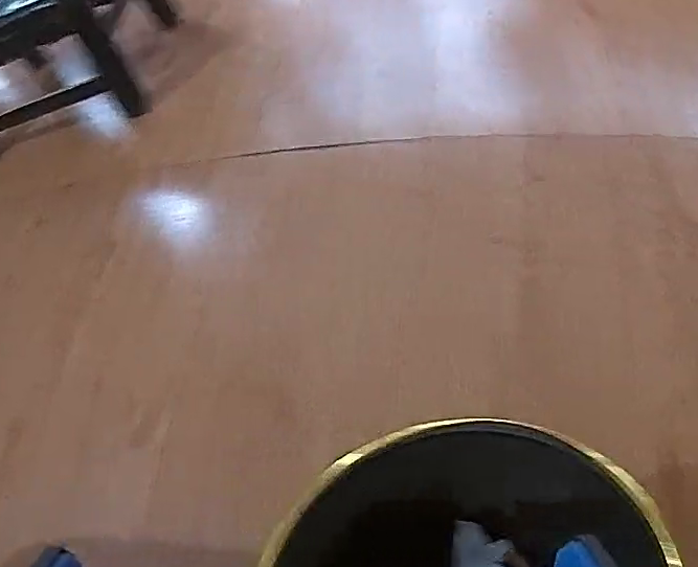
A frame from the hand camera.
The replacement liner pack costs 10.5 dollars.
Estimate the camera's range to the black chair near (36, 29). Answer in cm. Roughly is fine. Answer in a sentence. Relative to the camera, the black chair near (36, 29) sits at a depth of 98 centimeters.
Camera-to-spot at pixel (608, 227) range, in cm? Roughly is fine. Answer in a sentence. The spot at pixel (608, 227) has a depth from the camera of 73 centimeters.
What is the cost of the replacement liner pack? The replacement liner pack costs 10.5 dollars.
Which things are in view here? In view are a glossy brown floor, a dark round container with a gold-coloured rim and something whitish inside, dark furniture legs and blue gripper tips.
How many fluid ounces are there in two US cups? 16 fluid ounces
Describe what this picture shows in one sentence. A camera looks down at a shiny wood-look floor, with a round dark bin with a gold rim at the bottom, blue gripper tips at the lower edge, and the dark legs of a piece of furniture in the top left corner.
Quick one: depth of the spot at pixel (18, 497), in cm? Roughly is fine. Answer in a sentence. Seen from the camera, the spot at pixel (18, 497) lies at a depth of 70 centimeters.
